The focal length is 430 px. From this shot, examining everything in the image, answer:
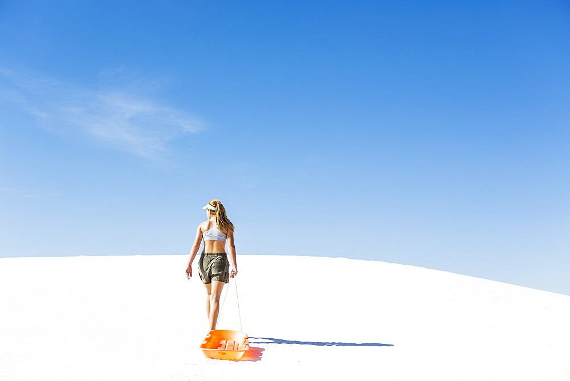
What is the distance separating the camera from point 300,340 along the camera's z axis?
6.97 metres

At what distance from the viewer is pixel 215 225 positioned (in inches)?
240

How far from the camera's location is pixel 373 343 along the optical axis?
7004 millimetres

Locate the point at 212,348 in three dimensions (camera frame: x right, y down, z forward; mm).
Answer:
(-964, 2091, 5734)

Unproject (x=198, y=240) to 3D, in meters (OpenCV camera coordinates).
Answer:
(-1.24, 0.71, 6.17)

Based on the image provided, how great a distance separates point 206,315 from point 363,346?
316 cm

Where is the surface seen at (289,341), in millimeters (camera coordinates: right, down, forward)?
(68, 2394, 6863)

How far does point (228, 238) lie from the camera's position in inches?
241

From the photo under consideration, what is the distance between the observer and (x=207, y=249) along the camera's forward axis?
6.06m

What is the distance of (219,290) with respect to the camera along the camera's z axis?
19.4ft

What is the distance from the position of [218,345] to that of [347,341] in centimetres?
233

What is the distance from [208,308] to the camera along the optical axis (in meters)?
6.20

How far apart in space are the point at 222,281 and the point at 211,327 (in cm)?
64

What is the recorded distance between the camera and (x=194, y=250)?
6.23 m

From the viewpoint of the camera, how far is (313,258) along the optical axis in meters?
20.0

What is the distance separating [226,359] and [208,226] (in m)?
1.78

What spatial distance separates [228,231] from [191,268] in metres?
0.73

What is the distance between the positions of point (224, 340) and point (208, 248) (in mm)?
1267
